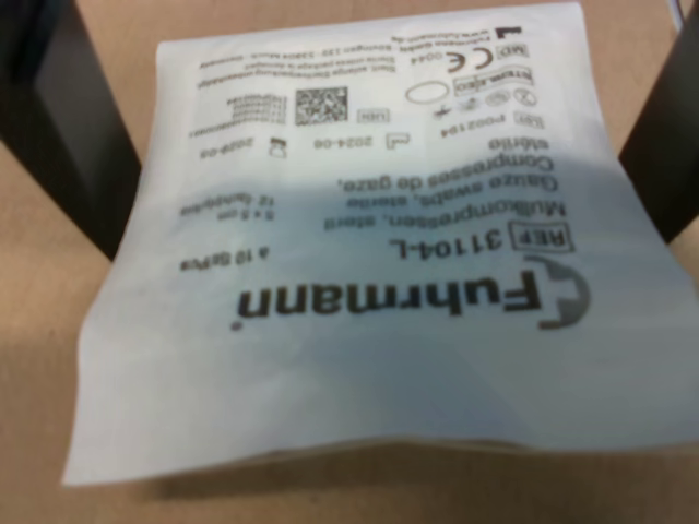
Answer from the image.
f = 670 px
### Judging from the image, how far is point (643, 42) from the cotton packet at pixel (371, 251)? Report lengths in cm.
9.7 cm.

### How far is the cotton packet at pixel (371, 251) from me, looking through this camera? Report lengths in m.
0.083 m.

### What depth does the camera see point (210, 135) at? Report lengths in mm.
99 mm.

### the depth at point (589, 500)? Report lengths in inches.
3.7 in.

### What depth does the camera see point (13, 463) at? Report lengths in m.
0.104 m.

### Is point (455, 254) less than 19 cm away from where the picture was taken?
Yep.

